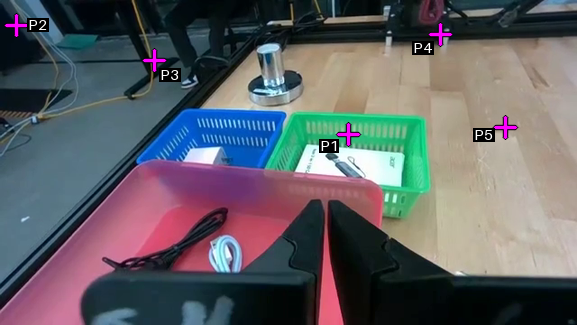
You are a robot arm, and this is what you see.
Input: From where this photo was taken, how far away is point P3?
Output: 342.3 centimetres
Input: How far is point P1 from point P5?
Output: 20.6 centimetres
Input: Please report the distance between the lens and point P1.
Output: 35.2 centimetres
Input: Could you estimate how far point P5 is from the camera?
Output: 36.9 centimetres
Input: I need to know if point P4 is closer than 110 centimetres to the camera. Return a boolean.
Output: true
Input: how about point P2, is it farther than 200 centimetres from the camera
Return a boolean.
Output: true
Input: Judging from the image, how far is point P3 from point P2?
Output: 210.6 centimetres
